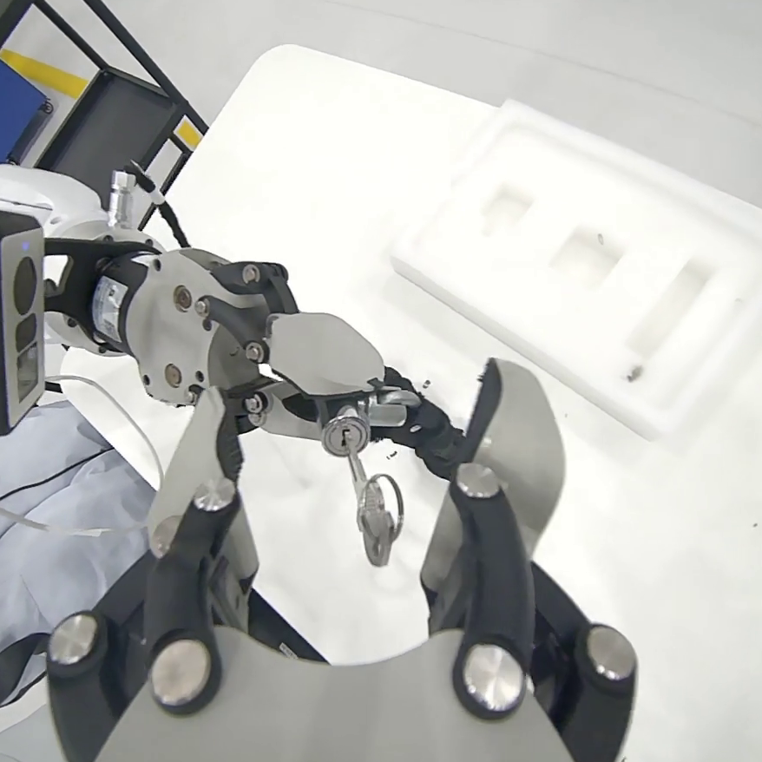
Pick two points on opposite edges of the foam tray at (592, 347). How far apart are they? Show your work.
Physical span ≈ 32.0 cm
Edge pixels: (466, 164), (747, 353)
Span in pixels = √((747 - 466)² + (353 - 164)²) = 339 px
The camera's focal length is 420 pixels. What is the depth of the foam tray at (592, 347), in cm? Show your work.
Depth = focal length × physical span / span in pixels = 420 × 32.0 / 339 = 39.6 cm
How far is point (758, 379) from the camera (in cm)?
34.1
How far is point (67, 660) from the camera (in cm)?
6.2
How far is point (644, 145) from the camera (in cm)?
99.1
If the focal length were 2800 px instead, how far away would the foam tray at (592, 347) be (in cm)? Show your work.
Depth = focal length × physical span / span in pixels = 2800 × 32.0 / 339 = 264.3 cm
